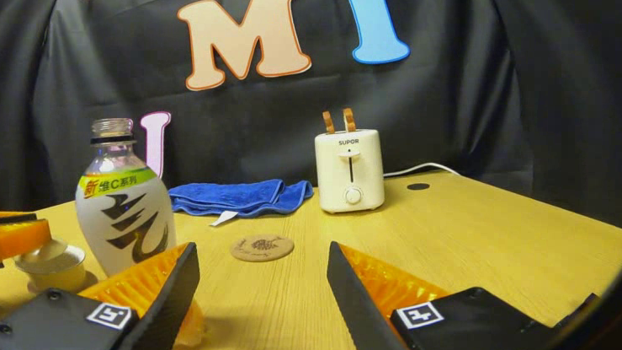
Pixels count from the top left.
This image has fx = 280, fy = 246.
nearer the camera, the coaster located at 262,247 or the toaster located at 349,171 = The coaster.
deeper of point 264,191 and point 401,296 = Point 264,191.
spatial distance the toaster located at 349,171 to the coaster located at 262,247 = 21.6 cm.
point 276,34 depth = 66.7 cm.
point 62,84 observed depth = 61.5 cm.
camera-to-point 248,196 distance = 63.6 cm.
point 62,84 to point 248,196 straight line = 84.9 cm.
